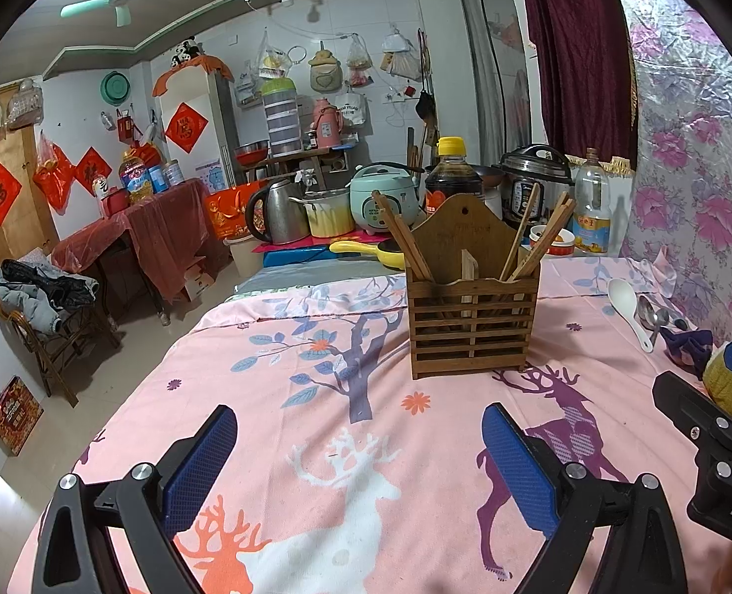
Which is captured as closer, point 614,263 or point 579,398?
point 579,398

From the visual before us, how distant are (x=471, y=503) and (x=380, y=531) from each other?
2.96 inches

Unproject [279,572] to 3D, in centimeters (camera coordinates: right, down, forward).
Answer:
(-6.2, 19.6, 14.4)

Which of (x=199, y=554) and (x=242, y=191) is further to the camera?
(x=242, y=191)

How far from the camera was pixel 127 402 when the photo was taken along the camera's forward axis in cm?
32.9

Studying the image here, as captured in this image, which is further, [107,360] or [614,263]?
[107,360]

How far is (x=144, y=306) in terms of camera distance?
1908 mm

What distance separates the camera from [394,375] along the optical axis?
34.8 cm

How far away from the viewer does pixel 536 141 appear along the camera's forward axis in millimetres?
1057

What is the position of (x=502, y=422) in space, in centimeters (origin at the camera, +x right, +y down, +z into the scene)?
(4.6, 4.1, 8.9)

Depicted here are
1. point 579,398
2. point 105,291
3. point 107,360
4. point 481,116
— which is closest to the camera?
point 579,398

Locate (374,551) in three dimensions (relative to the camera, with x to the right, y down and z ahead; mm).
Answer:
(7, 182, 163)

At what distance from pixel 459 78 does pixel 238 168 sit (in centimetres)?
184.4

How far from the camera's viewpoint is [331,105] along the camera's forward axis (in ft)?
5.914

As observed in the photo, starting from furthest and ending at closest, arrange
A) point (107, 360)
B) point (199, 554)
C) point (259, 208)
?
point (107, 360) → point (259, 208) → point (199, 554)

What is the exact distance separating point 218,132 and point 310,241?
1706 millimetres

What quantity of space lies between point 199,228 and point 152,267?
542 mm

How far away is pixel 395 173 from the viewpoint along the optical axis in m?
0.895

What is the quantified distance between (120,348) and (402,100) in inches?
104.29

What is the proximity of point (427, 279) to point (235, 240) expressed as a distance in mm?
1885

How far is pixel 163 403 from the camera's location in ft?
1.071

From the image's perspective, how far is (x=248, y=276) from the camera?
201.7 cm

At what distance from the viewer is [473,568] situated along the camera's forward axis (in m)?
0.138
